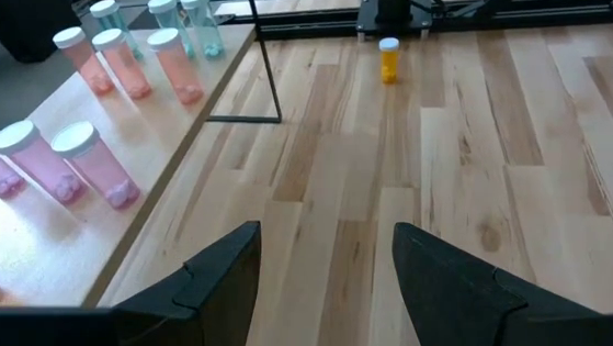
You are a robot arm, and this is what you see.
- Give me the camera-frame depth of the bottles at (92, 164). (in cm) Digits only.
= 21.6
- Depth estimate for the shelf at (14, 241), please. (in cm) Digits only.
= 23.7
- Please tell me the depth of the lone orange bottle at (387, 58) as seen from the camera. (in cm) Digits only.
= 51.1
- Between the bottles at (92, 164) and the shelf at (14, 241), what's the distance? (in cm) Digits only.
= 8.8
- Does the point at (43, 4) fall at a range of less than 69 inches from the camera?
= Nope
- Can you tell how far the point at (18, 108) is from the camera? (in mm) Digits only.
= 2331
